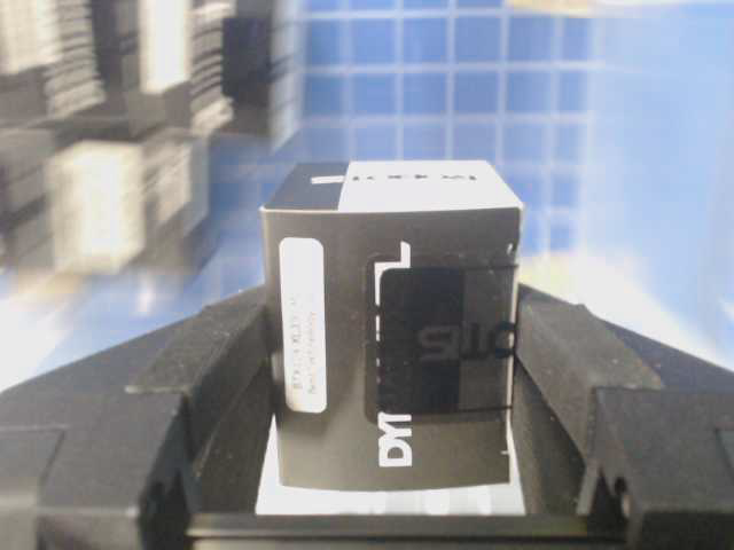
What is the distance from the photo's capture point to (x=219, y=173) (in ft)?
1.163

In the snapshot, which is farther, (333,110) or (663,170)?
(333,110)

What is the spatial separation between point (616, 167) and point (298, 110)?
0.483 feet

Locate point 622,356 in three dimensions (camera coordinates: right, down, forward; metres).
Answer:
(0.035, 0.010, 0.099)

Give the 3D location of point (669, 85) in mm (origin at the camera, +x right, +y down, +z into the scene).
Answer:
(107, -70, 261)

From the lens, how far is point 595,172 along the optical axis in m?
0.345

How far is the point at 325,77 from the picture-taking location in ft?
1.151

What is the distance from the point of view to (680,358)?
0.099 meters

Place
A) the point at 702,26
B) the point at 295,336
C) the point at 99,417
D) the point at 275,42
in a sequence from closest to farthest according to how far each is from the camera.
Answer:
the point at 99,417, the point at 295,336, the point at 702,26, the point at 275,42

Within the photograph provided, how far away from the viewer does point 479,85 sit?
34.9 cm

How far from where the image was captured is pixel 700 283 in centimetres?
23.8

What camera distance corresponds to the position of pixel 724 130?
21.8cm

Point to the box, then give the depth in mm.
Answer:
[390,332], 130 mm

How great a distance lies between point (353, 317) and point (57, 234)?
237 millimetres

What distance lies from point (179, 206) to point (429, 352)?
21.7cm

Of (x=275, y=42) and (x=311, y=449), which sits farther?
(x=275, y=42)

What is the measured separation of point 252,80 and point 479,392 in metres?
0.210

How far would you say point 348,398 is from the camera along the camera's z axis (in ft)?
0.443
